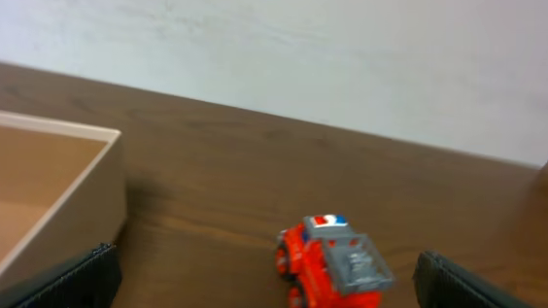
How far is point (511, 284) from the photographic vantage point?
1.132ft

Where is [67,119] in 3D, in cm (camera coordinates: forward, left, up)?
(45.5, 30.6, 5.0)

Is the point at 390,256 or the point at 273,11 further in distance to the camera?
the point at 273,11

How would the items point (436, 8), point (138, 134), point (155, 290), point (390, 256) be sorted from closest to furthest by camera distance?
1. point (155, 290)
2. point (390, 256)
3. point (138, 134)
4. point (436, 8)

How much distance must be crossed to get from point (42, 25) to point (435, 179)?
727 millimetres

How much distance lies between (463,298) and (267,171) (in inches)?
14.63

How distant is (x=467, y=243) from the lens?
1.275 ft

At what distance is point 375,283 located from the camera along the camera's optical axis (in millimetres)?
216

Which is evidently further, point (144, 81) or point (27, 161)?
point (144, 81)

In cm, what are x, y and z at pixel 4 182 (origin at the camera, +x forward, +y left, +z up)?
(29.0, 25.7, -2.7)

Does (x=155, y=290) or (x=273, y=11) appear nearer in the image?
(x=155, y=290)

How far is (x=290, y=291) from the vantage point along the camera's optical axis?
28.1cm

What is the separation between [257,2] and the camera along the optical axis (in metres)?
0.51

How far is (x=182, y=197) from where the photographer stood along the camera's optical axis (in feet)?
1.18

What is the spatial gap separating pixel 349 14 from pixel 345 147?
215mm

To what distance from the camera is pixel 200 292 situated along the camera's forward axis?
265 millimetres

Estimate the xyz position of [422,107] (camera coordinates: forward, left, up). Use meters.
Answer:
(0.576, -0.267, 0.084)

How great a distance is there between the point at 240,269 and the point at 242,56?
379 millimetres

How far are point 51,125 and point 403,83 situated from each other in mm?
520

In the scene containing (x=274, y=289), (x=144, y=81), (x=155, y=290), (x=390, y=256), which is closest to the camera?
(x=155, y=290)

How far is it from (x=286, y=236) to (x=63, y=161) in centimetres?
21.4

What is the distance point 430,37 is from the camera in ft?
1.70

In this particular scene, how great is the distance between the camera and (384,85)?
1.835 ft
